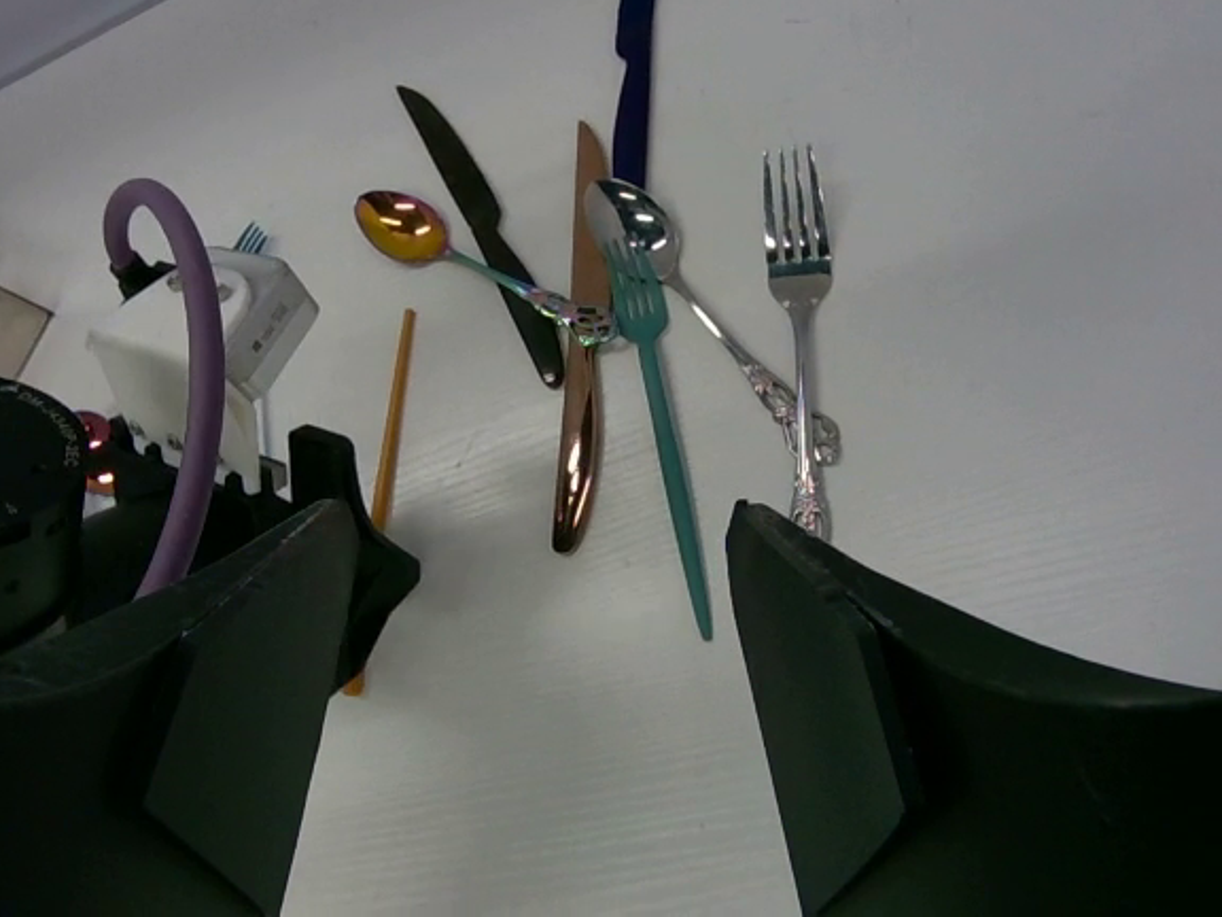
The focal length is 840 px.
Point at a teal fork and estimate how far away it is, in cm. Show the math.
Pixel: (639, 296)
Endpoints: (626, 243), (711, 638)
Apparent span = sqrt((711 - 626)**2 + (638 - 243)**2) = 404 px
Physical span ~ 17.2 cm
Depth = focal length * physical span / apparent span = 840 * 17.2 / 404 = 35.8 cm
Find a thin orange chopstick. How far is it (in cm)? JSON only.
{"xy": [385, 480], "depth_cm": 39.7}
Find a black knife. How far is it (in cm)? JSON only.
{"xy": [461, 172], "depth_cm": 43.4}
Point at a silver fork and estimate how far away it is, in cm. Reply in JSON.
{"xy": [794, 243], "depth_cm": 35.6}
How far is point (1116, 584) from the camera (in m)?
0.28
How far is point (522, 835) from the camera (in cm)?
32.8
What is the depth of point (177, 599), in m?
0.10
